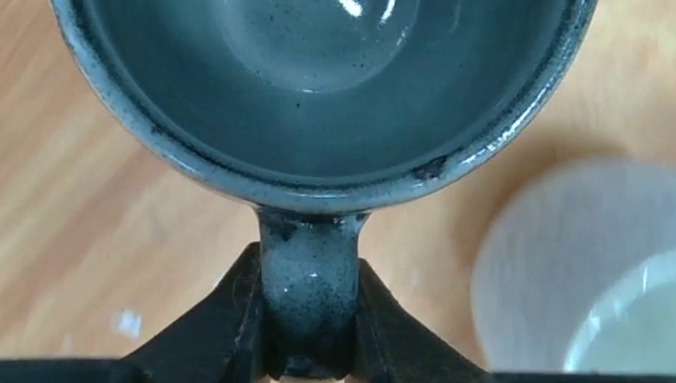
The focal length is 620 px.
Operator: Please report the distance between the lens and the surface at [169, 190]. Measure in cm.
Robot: 24 cm, roughly.
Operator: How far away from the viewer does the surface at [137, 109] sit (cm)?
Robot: Close to 9 cm.
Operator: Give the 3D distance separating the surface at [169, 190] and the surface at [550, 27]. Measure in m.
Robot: Straight line: 0.17 m.
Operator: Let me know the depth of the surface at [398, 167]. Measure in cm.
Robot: The camera is 9 cm from the surface at [398, 167].
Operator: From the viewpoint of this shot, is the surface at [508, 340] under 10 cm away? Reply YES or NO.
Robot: NO
